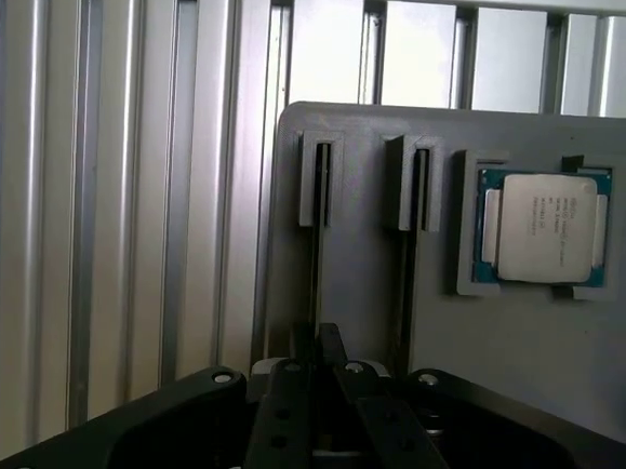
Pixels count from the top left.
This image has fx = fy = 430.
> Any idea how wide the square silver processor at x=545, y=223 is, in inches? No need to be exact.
Maybe 2 in.
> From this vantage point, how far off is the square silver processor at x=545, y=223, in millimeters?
Its depth is about 163 mm.
